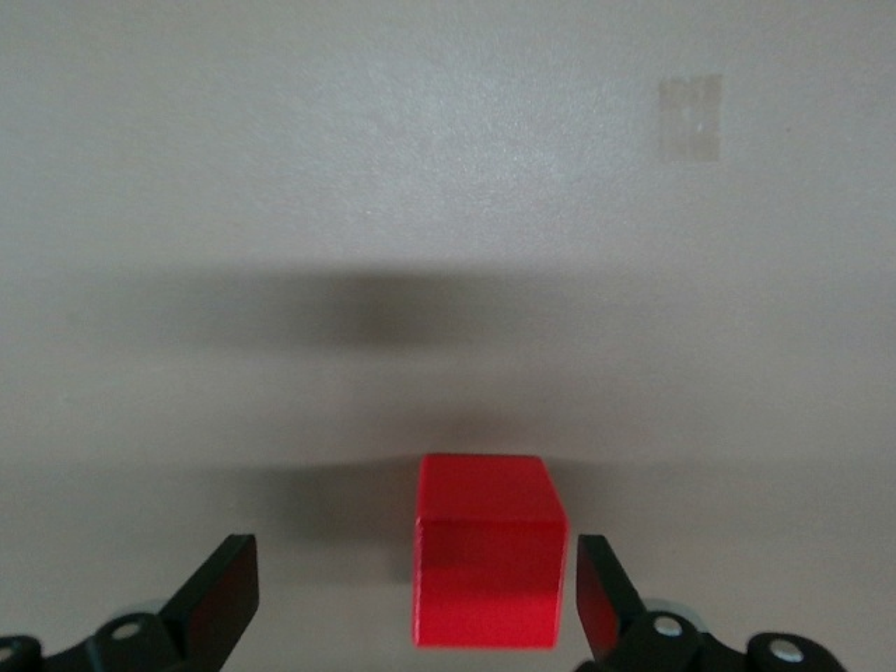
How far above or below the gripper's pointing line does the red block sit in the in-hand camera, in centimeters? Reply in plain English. Seen from the wrist camera, the red block sits off the gripper axis vertically, at 0.4 centimeters up.
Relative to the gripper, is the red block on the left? no
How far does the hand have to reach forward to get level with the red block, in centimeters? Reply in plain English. Measured along the approach axis, the fingertips are short of the red block by 0.5 centimeters.
